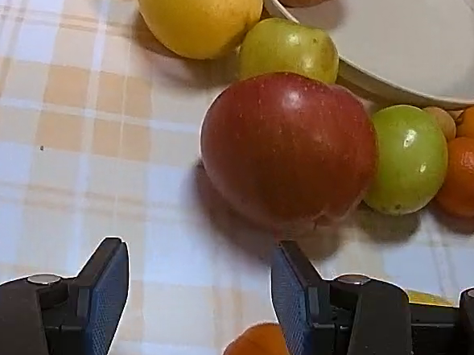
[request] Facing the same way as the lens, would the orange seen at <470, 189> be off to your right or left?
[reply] Right.
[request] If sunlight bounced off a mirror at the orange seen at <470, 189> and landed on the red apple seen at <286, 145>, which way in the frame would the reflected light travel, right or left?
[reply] Left.
